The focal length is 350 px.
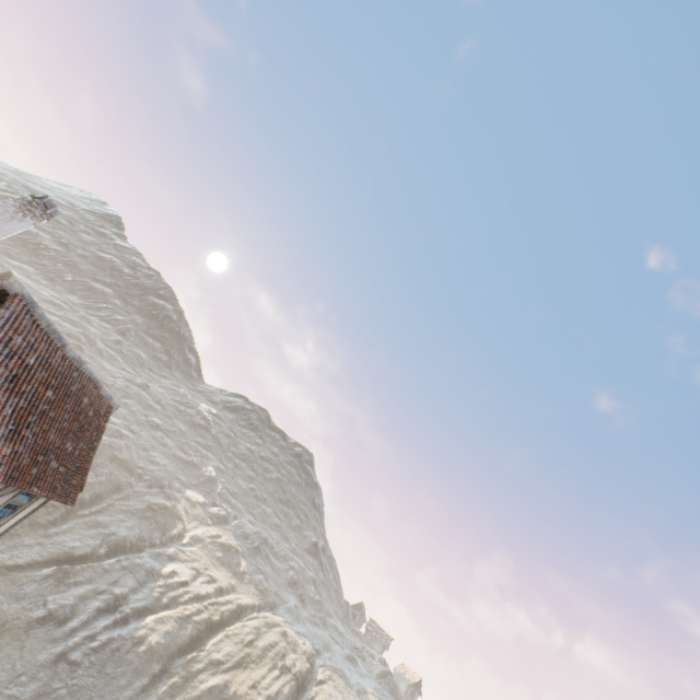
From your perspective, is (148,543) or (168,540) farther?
(168,540)

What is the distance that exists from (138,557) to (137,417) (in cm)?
3077

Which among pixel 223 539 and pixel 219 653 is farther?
pixel 223 539

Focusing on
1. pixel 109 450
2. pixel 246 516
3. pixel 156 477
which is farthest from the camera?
pixel 246 516

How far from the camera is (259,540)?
191ft

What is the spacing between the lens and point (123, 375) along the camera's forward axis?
224 ft

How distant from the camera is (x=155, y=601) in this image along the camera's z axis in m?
31.4

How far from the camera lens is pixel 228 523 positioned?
56344 mm

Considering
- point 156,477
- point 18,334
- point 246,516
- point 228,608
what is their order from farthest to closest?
point 246,516 → point 156,477 → point 228,608 → point 18,334

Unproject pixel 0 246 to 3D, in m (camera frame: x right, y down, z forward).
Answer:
(-74.88, -22.15, 75.00)

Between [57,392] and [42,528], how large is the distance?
1112 inches

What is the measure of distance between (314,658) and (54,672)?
3013 cm

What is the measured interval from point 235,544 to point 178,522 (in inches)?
444

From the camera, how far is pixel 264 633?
37.1 metres

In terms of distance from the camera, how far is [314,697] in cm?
3409

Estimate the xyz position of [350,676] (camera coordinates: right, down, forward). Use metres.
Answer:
(0.07, 43.75, 46.91)

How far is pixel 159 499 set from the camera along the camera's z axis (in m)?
44.5

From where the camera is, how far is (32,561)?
2602cm

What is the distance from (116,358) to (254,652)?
207ft

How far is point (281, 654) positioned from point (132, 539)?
19.2 metres

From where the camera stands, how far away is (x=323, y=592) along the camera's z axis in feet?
243

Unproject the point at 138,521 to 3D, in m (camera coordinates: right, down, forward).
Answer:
(-23.11, 18.69, 38.22)

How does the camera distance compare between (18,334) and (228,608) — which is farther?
(228,608)
